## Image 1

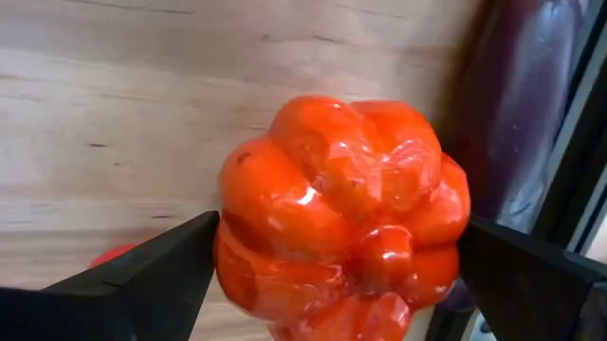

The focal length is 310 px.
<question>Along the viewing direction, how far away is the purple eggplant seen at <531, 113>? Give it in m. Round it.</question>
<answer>about 0.11 meters</answer>
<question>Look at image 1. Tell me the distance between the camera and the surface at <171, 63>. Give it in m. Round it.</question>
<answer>about 0.10 meters</answer>
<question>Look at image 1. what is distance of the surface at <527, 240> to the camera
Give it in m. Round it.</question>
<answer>about 0.08 meters</answer>
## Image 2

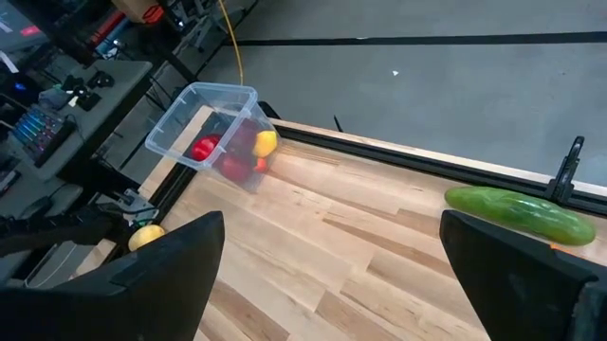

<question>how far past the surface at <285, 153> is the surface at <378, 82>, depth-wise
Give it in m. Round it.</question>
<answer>about 1.23 meters</answer>
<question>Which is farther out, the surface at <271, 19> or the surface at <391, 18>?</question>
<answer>the surface at <271, 19></answer>
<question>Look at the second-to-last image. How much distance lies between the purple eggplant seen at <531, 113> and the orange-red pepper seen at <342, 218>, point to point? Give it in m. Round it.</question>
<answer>about 0.09 meters</answer>
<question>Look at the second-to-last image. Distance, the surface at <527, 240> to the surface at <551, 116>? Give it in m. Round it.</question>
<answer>about 0.06 meters</answer>
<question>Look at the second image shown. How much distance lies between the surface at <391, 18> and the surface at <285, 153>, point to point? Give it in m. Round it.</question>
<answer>about 1.98 meters</answer>
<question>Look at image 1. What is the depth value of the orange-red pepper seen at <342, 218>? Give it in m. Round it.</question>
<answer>about 0.08 meters</answer>
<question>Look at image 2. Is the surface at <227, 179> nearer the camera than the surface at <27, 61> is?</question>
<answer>yes</answer>
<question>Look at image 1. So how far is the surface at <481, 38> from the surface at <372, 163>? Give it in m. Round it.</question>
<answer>about 0.09 meters</answer>
